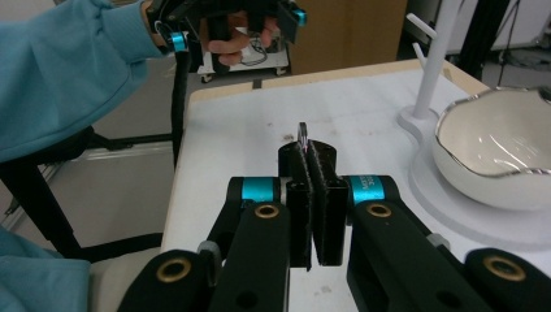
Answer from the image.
**Question:** The spot at column 63, row 104 is how far from the camera?
(A) 0.10 m
(B) 0.05 m
(C) 0.19 m
(D) 0.37 m
**Answer:** D

**Question:** The spot at column 283, row 27 is how far from the camera?
(A) 0.53 m
(B) 0.29 m
**Answer:** B

**Question:** The spot at column 126, row 272 is how far from the camera?
(A) 0.90 m
(B) 0.46 m
**Answer:** B

**Question:** The spot at column 224, row 95 is how far from the camera?
(A) 1.26 m
(B) 0.86 m
(C) 0.58 m
**Answer:** C

**Question:** The spot at column 485, row 185 is how far from the camera?
(A) 0.74 m
(B) 1.25 m
(C) 0.44 m
(D) 0.26 m
**Answer:** D

**Question:** The spot at column 178, row 291 is how far from the camera?
(A) 0.03 m
(B) 0.05 m
**Answer:** B

